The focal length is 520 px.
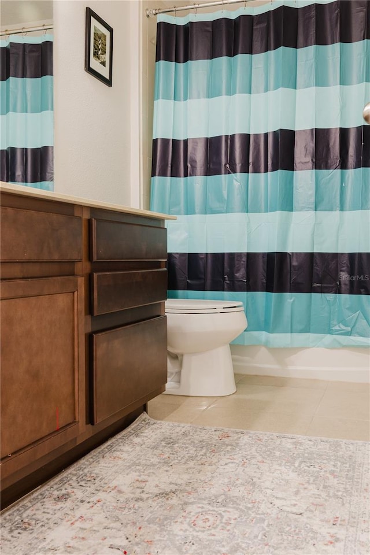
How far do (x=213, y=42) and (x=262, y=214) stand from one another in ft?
3.16

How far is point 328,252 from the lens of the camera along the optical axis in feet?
8.66

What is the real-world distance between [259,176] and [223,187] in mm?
199

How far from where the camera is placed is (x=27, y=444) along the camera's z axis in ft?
4.08

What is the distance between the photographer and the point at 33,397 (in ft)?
4.10

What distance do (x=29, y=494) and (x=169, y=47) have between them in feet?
7.80

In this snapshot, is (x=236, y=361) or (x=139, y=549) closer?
(x=139, y=549)

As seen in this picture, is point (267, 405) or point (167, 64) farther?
point (167, 64)

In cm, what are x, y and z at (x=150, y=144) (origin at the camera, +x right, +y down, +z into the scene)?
(-20, -76, 298)

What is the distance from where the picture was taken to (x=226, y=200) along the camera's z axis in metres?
2.78

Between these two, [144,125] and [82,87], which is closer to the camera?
[82,87]

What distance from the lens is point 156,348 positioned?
1944 mm

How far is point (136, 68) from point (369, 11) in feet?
4.01

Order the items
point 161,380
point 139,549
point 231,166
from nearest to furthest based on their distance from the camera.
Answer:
point 139,549
point 161,380
point 231,166

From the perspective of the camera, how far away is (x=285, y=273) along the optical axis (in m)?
2.70

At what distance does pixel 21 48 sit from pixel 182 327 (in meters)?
1.29

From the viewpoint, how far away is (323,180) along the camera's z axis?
2637 millimetres

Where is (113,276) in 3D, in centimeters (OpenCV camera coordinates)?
(-22, 0, 160)

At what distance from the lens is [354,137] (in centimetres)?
258

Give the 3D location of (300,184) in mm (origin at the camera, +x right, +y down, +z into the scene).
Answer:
(596, -477, 2658)

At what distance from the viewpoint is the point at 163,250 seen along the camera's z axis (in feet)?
6.58

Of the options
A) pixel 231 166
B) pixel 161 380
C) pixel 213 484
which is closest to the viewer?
pixel 213 484

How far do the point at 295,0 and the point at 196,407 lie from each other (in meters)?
2.09
